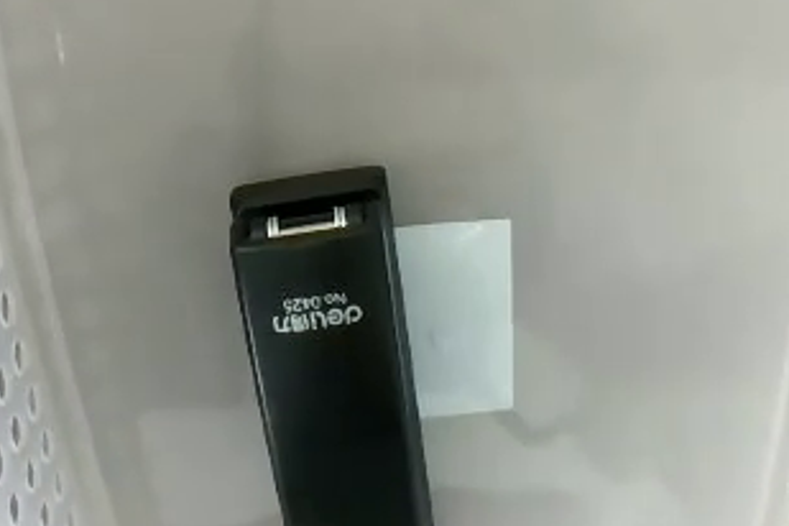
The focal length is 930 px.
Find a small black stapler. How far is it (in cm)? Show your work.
Location: (340, 445)
Endpoints: (271, 461), (422, 440)
Apparent size = sqrt((422 - 271)^2 + (461 - 440)^2) = 152 px
Actual size ≈ 2.9 cm
Distance = focal length * actual size / apparent size = 930 * 2.9 / 152 = 17.7 cm
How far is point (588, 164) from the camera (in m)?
0.195
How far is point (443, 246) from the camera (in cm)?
20.2
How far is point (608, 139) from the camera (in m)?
0.192
